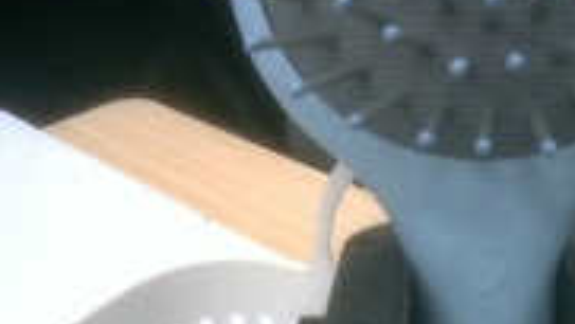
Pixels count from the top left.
1. Depth to the hairbrush at (x=481, y=93), please.
About 3.3 inches
2. Depth to the point at (x=284, y=84), please.
About 3.6 inches
3. Depth to the point at (x=490, y=58), please.
About 3.3 inches
4. Depth to the point at (x=573, y=1), please.
About 3.1 inches
5. Depth to the point at (x=68, y=1), please.
About 46.3 inches
6. Depth to the point at (x=385, y=195), please.
About 3.5 inches
7. Distance of the point at (x=319, y=90) from the lens?
About 3.5 inches
8. Tell me the distance from the viewpoint to the point at (x=557, y=290).
About 3.4 inches
